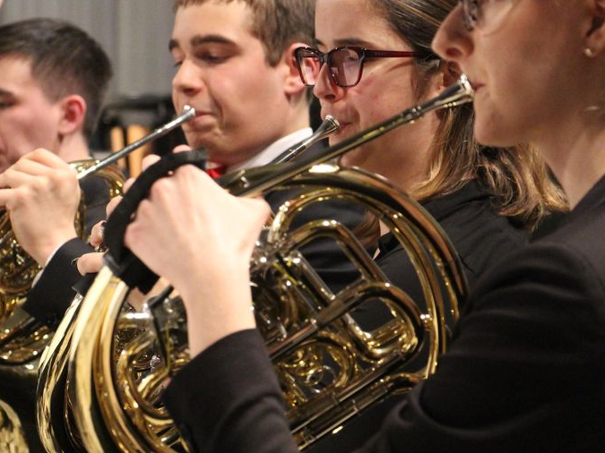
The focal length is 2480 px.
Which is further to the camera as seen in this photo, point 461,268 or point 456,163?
point 456,163

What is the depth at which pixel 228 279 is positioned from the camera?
211 cm

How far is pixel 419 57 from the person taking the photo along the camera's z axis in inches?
127

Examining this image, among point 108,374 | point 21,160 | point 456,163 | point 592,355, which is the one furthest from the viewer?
point 21,160

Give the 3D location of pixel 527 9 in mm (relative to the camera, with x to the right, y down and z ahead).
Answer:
(193, -186, 2132)

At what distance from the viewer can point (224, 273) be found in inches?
83.3

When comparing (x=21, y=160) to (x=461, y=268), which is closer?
(x=461, y=268)

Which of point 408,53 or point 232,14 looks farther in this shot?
point 232,14

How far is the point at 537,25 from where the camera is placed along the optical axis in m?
2.13

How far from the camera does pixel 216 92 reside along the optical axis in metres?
4.38

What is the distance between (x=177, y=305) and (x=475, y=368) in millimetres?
414

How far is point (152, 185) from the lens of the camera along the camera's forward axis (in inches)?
87.9

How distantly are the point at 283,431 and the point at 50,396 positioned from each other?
67cm

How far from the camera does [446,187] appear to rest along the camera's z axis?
311cm

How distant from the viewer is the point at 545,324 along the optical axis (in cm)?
187

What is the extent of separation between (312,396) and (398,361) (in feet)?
0.37

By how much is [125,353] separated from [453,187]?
0.71 m

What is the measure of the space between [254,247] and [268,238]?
101 mm

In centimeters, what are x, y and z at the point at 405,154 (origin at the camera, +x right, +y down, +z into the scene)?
(13, -9, 325)

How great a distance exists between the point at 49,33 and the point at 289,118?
120cm

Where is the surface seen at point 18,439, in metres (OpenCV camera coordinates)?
(-0.44, 0.33, 3.84)

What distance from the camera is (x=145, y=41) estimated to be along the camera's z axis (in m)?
12.2

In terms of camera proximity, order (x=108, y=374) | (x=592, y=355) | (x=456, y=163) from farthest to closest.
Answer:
(x=456, y=163)
(x=108, y=374)
(x=592, y=355)
